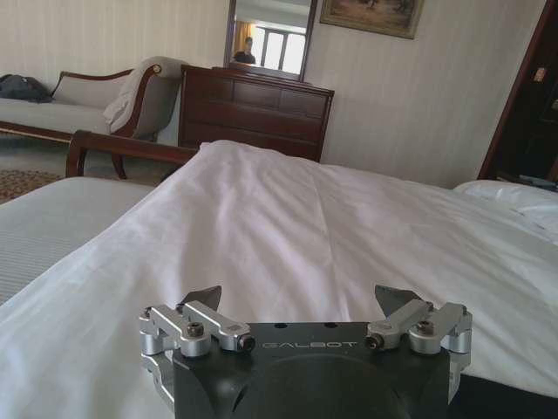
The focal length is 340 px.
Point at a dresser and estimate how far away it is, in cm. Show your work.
Position in the image: (255, 109)
Edge pixels: (181, 105), (327, 121)
Apparent size = √((327 − 181)² + (121 − 105)²) = 147 px
Real size ≈ 114.9 cm
Depth = focal length × real size / apparent size = 340 × 114.9 / 147 = 265.8 cm
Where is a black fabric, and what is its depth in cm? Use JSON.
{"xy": [16, 86], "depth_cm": 276.7}
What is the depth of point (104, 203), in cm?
103.2
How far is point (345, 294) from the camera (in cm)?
46.3
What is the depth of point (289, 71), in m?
2.979
